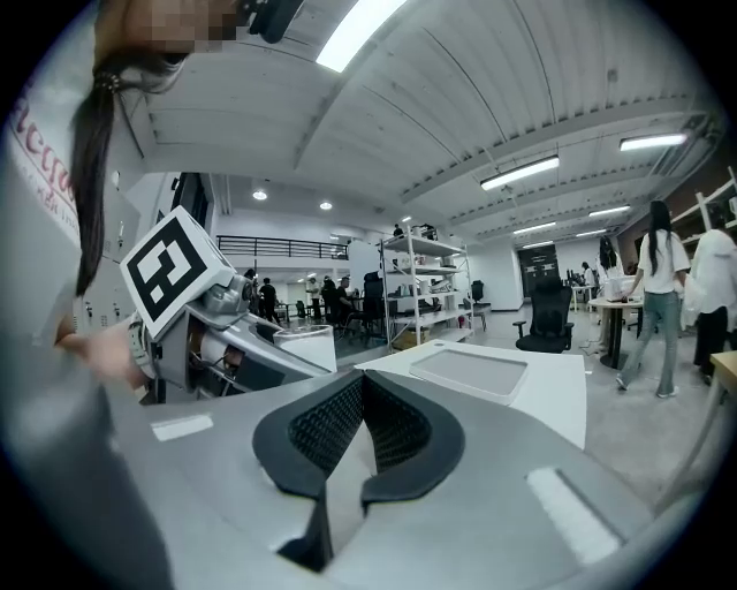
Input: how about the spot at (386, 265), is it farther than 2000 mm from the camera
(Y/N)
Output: Y.
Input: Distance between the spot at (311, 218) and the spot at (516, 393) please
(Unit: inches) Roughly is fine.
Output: Around 327 in.
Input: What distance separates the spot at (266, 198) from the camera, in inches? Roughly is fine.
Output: Around 216 in.
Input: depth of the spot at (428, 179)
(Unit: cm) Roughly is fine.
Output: Around 234 cm.
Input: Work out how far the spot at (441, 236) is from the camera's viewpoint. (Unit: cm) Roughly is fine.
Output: Around 366 cm.
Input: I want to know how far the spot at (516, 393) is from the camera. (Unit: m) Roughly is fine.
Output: Around 0.33 m.
